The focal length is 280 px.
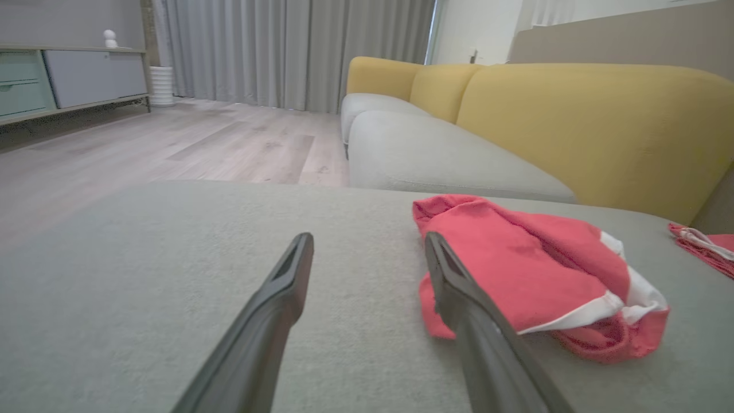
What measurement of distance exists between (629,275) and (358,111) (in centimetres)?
159.9

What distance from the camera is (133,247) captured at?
260 millimetres

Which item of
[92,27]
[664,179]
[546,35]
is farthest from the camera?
[92,27]

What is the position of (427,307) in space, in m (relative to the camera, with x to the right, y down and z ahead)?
(0.045, 0.065, 0.207)

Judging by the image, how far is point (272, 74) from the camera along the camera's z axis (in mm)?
3213

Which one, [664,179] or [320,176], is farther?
[320,176]

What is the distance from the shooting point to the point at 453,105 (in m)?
1.672

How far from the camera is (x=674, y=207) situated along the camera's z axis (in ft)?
2.226

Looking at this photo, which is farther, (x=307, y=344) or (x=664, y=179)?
(x=664, y=179)

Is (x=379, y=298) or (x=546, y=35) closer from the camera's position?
(x=379, y=298)

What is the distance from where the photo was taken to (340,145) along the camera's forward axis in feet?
7.040

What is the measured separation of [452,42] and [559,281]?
2954 mm

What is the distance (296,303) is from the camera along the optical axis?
0.272 feet

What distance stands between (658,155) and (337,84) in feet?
10.769

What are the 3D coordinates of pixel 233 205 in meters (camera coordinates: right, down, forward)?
(-0.168, -0.019, 0.354)

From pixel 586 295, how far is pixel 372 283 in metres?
0.154

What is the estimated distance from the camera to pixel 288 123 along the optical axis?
2.651m

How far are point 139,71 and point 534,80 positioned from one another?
2.769 meters

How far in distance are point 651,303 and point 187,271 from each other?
37.5cm

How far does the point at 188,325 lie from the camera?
7.62 inches

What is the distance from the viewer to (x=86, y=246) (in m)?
0.256

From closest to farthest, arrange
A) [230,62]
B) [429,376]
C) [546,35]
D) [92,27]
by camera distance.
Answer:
[429,376], [546,35], [92,27], [230,62]

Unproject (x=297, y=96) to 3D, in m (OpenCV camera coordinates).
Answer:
(-0.823, -1.495, 3.359)
